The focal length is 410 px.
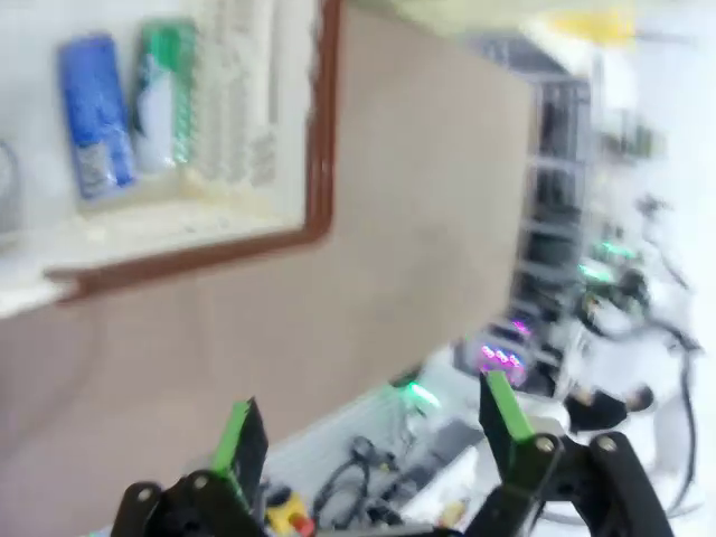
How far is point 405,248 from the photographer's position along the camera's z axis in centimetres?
64.1

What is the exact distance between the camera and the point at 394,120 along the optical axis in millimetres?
549

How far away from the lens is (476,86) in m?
0.678

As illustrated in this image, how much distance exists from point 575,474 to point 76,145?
1.245 ft

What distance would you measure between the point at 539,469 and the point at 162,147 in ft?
1.223

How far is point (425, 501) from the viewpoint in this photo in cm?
107.0

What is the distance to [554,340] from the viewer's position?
8.735ft

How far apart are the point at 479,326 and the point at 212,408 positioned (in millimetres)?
666

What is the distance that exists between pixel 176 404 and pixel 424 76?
57.0 cm

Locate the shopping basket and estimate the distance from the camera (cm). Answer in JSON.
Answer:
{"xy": [318, 134], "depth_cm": 21.8}

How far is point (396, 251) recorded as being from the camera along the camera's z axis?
24.69 inches

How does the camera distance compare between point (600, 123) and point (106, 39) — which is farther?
point (600, 123)

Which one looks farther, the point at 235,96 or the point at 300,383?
the point at 300,383

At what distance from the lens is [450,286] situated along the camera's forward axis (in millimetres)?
776

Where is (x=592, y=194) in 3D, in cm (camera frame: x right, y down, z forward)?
(136.3, -47.6, 208.4)

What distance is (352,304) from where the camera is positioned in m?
0.583

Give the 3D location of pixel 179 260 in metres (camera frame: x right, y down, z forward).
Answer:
(-0.084, -0.007, 0.176)

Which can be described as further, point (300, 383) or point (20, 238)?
point (300, 383)
